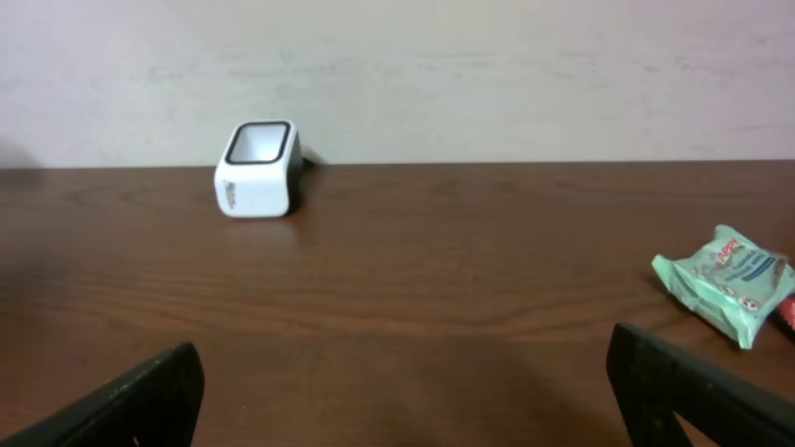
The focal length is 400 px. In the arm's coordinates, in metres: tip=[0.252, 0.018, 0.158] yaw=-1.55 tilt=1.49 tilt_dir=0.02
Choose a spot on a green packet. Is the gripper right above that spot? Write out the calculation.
Green packet: pixel (728, 279)
Going straight down, the gripper lands: below the image
Error right in the image ≈ 0.255 m
Error up in the image ≈ 0.185 m
Image right, in the arm's axes = (cos(yaw), sin(yaw)) = (cos(-1.55), sin(-1.55)) = (0.021, -1.000)
Image up, in the arm's axes = (-sin(yaw), cos(yaw)) = (1.000, 0.021)
Move = error right * image right + error up * image up = 0.255 * (0.021, -1.000) + 0.185 * (1.000, 0.021) = (0.190, -0.251) m
New position = tip + move = (0.252, 0.018) + (0.190, -0.251) = (0.442, -0.233) m
Distance to move = sqrt(0.190^2 + (-0.251)^2) = 0.315 m
Lined up (within 0.02 m)? 0.315 >= 0.02, so no
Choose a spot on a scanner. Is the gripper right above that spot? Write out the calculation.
Scanner: pixel (258, 168)
Going straight down, the gripper lands: below the image
Error right in the image ≈ -0.158 m
Error up in the image ≈ 0.362 m
Image right, in the arm's axes = (cos(yaw), sin(yaw)) = (cos(-1.55), sin(-1.55)) = (0.021, -1.000)
Image up, in the arm's axes = (-sin(yaw), cos(yaw)) = (1.000, 0.021)
Move = error right * image right + error up * image up = -0.158 * (0.021, -1.000) + 0.362 * (1.000, 0.021) = (0.359, 0.166) m
New position = tip + move = (0.252, 0.018) + (0.359, 0.166) = (0.611, 0.184) m
Distance to move = sqrt(0.359^2 + 0.166^2) = 0.396 m
Lined up (within 0.02 m)? 0.396 >= 0.02, so no
